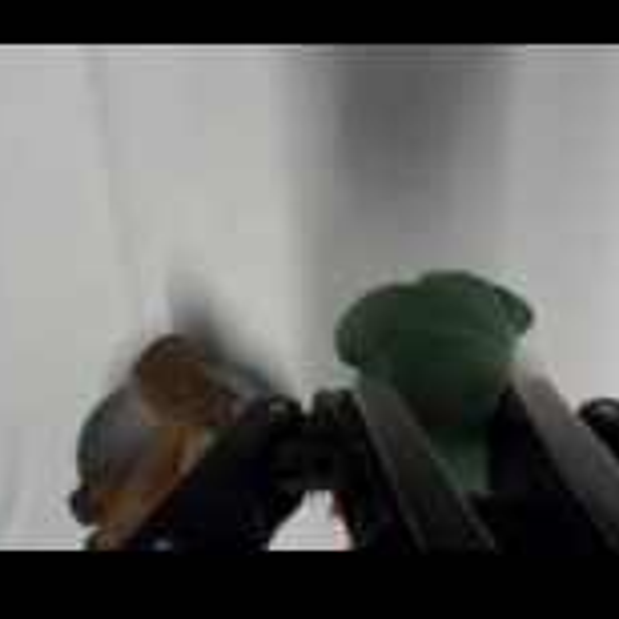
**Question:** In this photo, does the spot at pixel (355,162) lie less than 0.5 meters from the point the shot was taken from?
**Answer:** yes

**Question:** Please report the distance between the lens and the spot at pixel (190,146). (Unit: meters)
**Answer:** around 0.369 meters

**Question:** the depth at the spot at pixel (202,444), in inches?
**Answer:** around 12.8 inches

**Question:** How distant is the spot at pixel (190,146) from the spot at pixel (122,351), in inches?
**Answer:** around 7.3 inches

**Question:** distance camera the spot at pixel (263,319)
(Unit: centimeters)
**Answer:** around 41.1 centimeters

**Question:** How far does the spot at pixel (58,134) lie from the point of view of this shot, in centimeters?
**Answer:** around 37.3 centimeters

